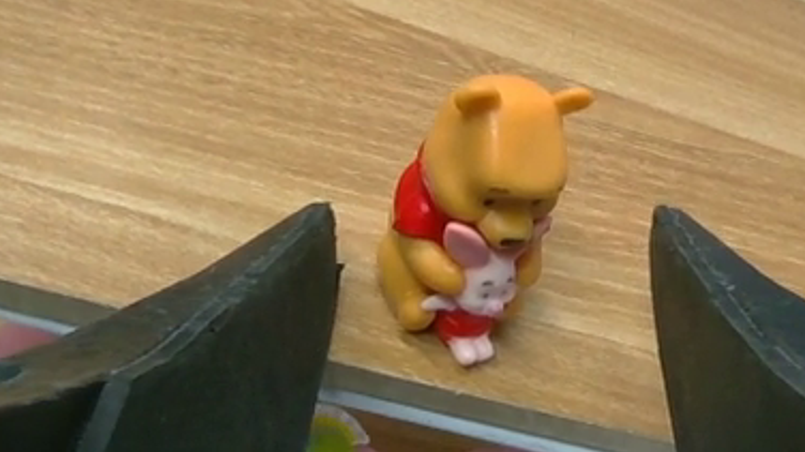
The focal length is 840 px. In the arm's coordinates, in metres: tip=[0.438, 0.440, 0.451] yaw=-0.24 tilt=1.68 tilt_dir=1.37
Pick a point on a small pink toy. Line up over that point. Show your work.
Small pink toy: pixel (463, 324)
Spot straight below the gripper: (489, 226)
Error right in the image: about 0.000 m
Error up in the image: about -0.012 m
Image right, in the arm's axes = (cos(yaw), sin(yaw)) = (cos(-0.24), sin(-0.24)) = (0.971, -0.238)
Image up, in the arm's axes = (-sin(yaw), cos(yaw)) = (0.238, 0.971)
Move = error right * image right + error up * image up = 0.000 * (0.971, -0.238) + (-0.012) * (0.238, 0.971) = (-0.003, -0.012) m
Target = tip + move = (0.438, 0.440) + (-0.003, -0.012) = (0.435, 0.428) m
Distance to move = sqrt((-0.003)^2 + (-0.012)^2) = 0.012 m
Lined up already (within 0.02 m)? 0.012 < 0.02, so yes
